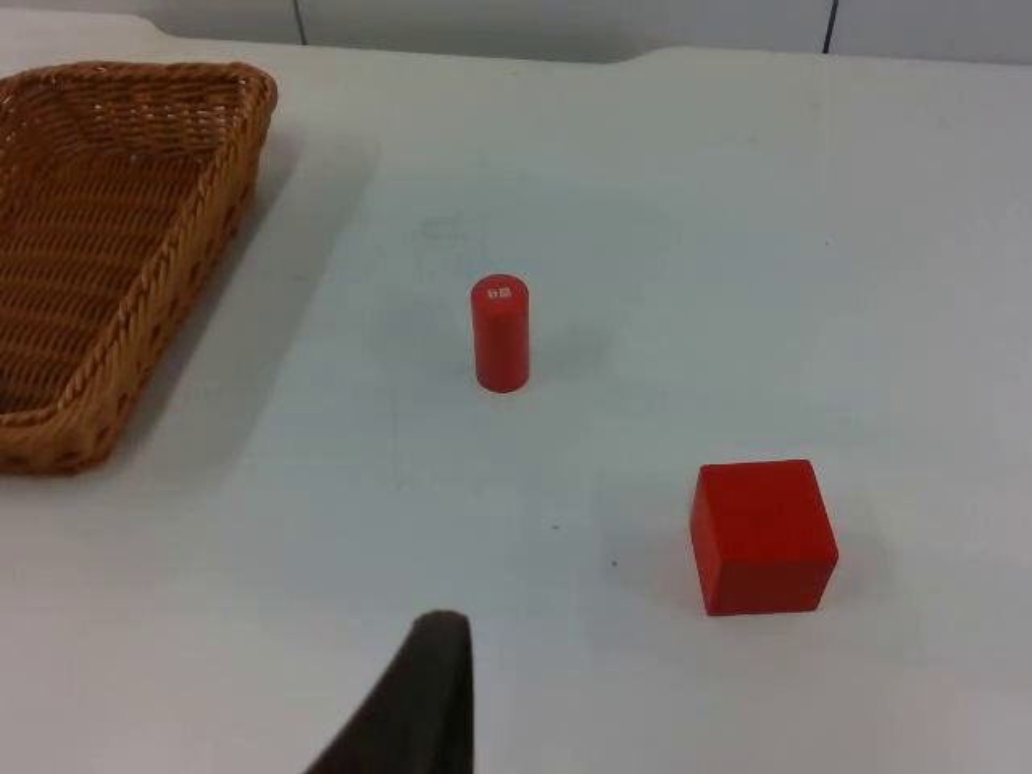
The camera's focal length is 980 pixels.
Left/right direction to push the basket at pixel x=131, y=160 to the red cylinder: right.
For the red cylinder to get to the red cube at pixel x=761, y=528, it must be dragged across the image to the right.
Relative to the basket at pixel x=131, y=160, the red cube at pixel x=761, y=528 in camera depth is closer.
The way the basket at pixel x=131, y=160 must go, vertically in the frame, to land at the red cylinder is down.
